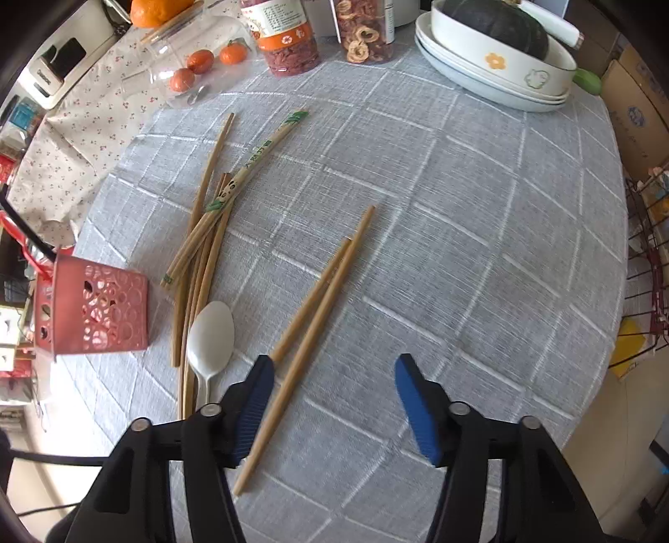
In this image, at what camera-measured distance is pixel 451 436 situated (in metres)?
0.067

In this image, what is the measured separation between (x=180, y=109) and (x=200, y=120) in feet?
0.231

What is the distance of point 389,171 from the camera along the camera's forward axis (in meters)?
0.164

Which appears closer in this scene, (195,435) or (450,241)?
(195,435)

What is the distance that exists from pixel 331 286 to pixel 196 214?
0.422 feet

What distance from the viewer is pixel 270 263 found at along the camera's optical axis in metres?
0.169

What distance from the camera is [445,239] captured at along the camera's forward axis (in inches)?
6.00

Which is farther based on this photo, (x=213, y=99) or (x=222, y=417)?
(x=213, y=99)

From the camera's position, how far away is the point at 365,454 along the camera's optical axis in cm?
14.3

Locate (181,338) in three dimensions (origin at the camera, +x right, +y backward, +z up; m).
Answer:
(-0.118, -0.169, -0.034)

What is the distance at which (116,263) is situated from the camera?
0.198 m

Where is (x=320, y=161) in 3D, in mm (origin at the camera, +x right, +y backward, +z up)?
(-11, -173, 98)

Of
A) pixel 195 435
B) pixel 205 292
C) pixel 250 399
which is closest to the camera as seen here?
pixel 195 435

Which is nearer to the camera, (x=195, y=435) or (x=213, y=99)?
(x=195, y=435)

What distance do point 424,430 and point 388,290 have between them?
93 mm

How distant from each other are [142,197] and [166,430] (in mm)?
256

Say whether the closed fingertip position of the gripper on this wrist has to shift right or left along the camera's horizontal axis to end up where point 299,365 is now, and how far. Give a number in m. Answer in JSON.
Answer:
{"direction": "left", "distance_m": 0.024}

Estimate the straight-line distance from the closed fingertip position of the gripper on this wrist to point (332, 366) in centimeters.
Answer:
2.6

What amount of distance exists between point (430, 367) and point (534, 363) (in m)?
0.079

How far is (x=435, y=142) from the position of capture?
0.529 ft

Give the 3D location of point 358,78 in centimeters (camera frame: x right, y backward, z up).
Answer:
(2.1, -18.1, 20.5)

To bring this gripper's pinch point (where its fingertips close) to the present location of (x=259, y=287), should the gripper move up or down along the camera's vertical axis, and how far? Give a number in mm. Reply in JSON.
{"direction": "up", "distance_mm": 41}

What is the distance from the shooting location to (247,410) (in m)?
0.077

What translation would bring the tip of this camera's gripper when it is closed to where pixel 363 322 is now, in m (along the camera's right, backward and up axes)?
(0.015, -0.025, 0.019)

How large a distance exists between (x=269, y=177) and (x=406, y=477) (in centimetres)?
23.7

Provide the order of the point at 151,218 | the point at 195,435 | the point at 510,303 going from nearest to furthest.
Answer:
the point at 195,435 → the point at 510,303 → the point at 151,218

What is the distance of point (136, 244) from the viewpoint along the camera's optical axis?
195mm
